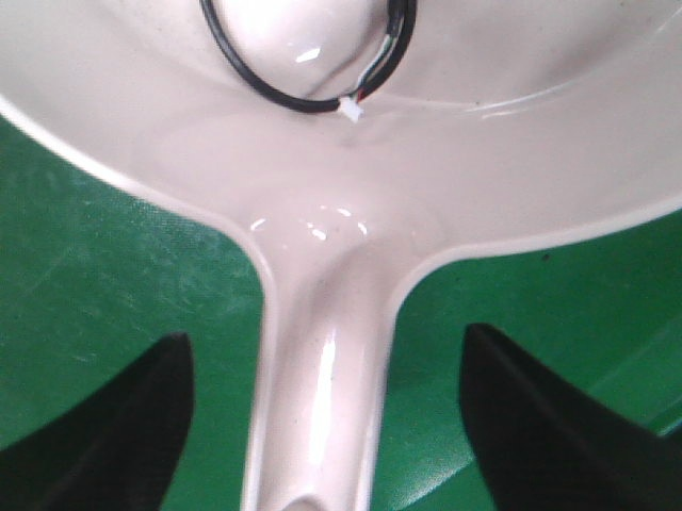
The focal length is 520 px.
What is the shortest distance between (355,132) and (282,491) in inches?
3.91

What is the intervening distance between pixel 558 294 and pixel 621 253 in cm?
2.4

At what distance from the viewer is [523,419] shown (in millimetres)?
88

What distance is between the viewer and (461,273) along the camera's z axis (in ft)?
0.605

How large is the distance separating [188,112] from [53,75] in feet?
0.109

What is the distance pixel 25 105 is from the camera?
0.378 feet

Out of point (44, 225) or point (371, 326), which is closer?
point (371, 326)

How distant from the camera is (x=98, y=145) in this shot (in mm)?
112

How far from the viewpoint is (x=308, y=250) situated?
126 millimetres

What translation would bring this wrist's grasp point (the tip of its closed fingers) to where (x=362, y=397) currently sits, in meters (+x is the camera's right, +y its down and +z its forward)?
(0.009, 0.009, 0.005)

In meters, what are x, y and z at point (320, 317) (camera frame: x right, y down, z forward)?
(-0.001, 0.020, 0.122)

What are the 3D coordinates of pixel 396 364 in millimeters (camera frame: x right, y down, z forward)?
(28, 51, 204)

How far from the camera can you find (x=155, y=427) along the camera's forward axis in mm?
92

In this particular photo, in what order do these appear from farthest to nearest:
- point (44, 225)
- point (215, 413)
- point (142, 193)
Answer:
point (215, 413) → point (44, 225) → point (142, 193)

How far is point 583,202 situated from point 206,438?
0.188 m

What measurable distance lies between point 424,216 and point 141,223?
10.4 cm

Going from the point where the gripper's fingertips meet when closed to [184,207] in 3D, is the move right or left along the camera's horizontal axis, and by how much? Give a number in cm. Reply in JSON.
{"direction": "left", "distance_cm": 3.0}

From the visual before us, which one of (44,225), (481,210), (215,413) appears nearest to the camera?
(481,210)

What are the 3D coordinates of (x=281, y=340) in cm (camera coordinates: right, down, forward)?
(-1.1, 2.6, 12.8)

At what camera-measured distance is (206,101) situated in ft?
0.504

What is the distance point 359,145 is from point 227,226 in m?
0.054

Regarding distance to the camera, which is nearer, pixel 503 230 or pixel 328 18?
pixel 503 230

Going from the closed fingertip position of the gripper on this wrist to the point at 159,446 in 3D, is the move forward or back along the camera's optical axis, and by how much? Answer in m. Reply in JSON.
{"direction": "back", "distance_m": 0.026}

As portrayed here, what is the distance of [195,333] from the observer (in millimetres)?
203

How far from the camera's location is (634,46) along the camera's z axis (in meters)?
0.145

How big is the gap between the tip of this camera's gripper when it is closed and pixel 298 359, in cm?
0.7

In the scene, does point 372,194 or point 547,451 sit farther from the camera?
point 372,194
